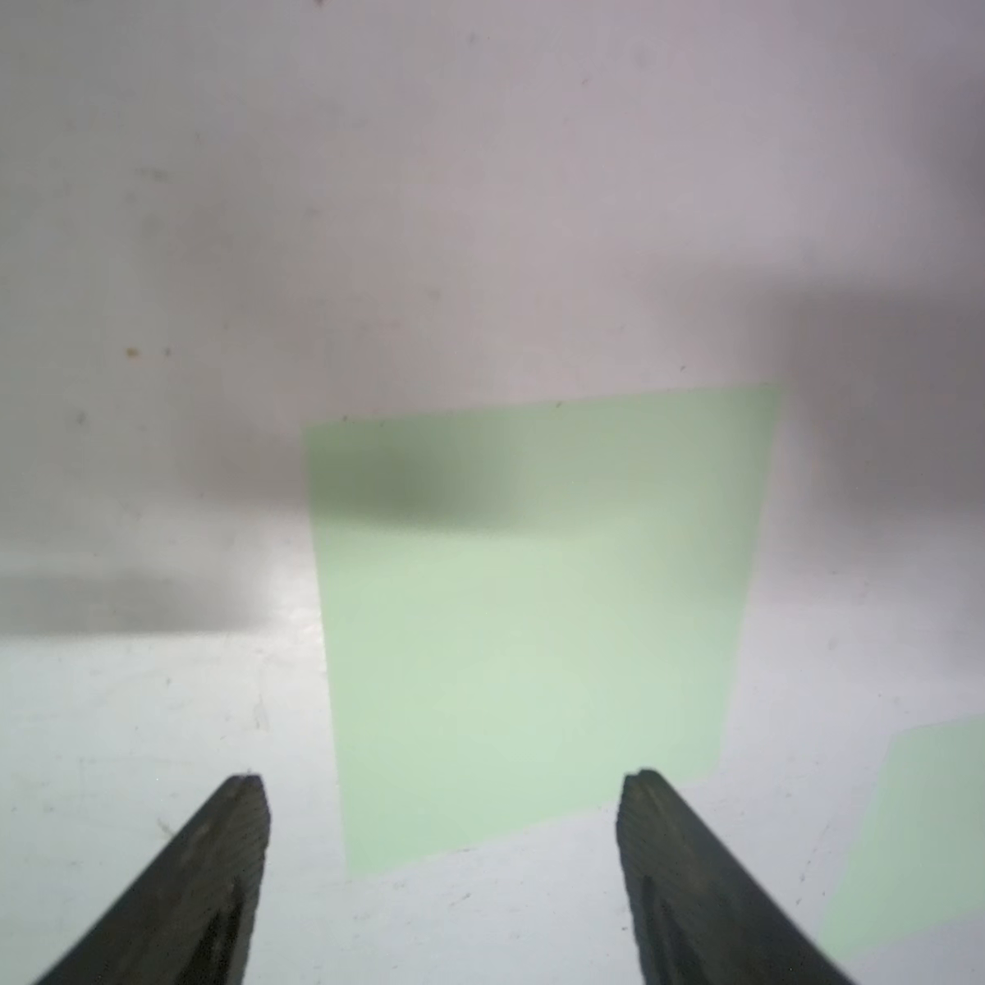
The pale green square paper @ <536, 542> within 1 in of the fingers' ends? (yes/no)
no
